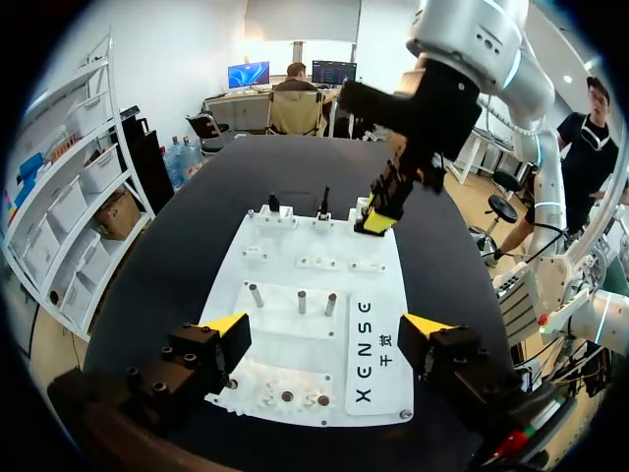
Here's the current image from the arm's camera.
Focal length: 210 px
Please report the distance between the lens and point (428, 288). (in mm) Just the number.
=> 267
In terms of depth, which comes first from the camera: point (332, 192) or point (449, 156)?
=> point (449, 156)
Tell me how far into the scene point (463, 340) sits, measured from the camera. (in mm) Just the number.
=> 62
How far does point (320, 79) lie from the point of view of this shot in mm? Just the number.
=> 2086
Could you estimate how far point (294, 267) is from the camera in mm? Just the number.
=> 276
